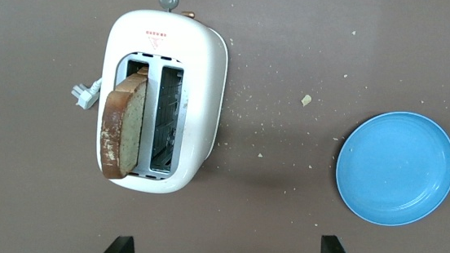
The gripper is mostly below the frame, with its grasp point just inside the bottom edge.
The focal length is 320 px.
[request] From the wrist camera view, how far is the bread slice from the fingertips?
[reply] ~19.3 centimeters
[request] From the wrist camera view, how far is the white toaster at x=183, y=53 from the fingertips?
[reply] ~24.9 centimeters
